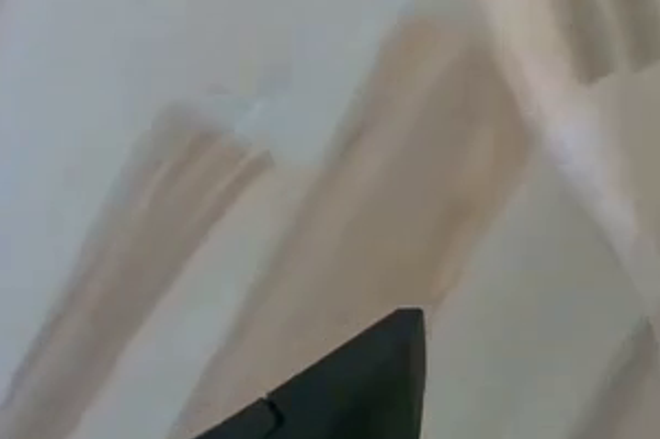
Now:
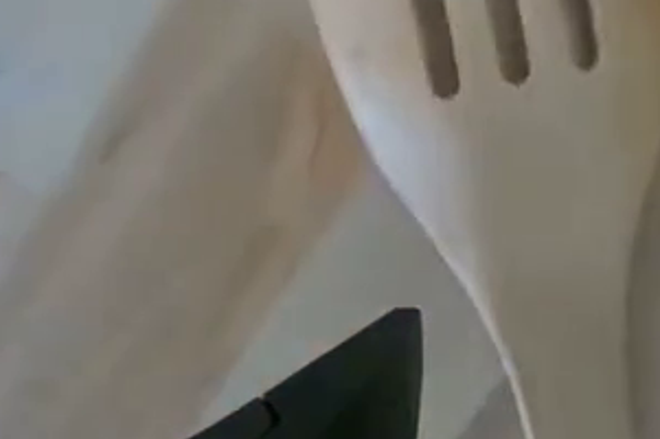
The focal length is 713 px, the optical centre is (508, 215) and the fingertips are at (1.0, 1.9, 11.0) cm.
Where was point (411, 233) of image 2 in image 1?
[568, 194]
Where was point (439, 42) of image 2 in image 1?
[581, 47]
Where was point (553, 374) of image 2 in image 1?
out of view
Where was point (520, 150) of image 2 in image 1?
[647, 123]
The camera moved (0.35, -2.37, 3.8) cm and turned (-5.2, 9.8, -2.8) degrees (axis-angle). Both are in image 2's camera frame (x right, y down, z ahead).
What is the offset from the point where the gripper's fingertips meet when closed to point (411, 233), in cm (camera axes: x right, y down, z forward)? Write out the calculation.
Match in image 1: (568, 194)
Lens distortion: small
Corrected for the turn = (568, 194) rotated by (5.2, -9.8, 2.8) degrees = (448, 129)
Parallax in y = 129 - 233 = -104 px
Pixels from centre = 129 - 215 = -86 px
Depth = (focal length * move down - pixels from centre * move ahead) / parallax = (713 * (-2.37) - (-86) * 3.8) / (-104) = (-1689.81 - (-326.8)) / (-104) = -1363.01 / (-104) = 13.1 cm
Right of the camera = (x - centre x) * depth / focal length = (411 - 508) * 13.1 / 713 = -1.8 cm
Down from the camera = (y - centre y) * depth / focal length = (233 - 215) * 13.1 / 713 = 0.3 cm
Offset = (right, down, depth) - fingertips = (-1.8, 0.3, 13.1) - (1.0, 1.9, 11.0) = (-2.8, -1.6, 2.1) cm
If I closed now, would that point be between the fingertips? no
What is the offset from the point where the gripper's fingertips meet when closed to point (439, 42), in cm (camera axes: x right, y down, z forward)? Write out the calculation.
Match in image 1: (581, 47)
Lens distortion: small
Corrected for the turn = (581, 47) rotated by (5.2, -9.8, 2.8) degrees = (469, -21)
Parallax in y = -21 - 42 = -63 px
Pixels from centre = -21 - 215 = -236 px
Depth = (focal length * move down - pixels from centre * move ahead) / parallax = (713 * (-2.37) - (-236) * 3.8) / (-63) = (-1689.81 - (-896.8)) / (-63) = -793.01 / (-63) = 12.6 cm
Right of the camera = (x - centre x) * depth / focal length = (439 - 508) * 12.6 / 713 = -1.2 cm
Down from the camera = (y - centre y) * depth / focal length = (42 - 215) * 12.6 / 713 = -3.1 cm
Offset = (right, down, depth) - fingertips = (-1.2, -3.1, 12.6) - (1.0, 1.9, 11.0) = (-2.2, -5.0, 1.6) cm
If I closed now, would that point be between the fingertips? no
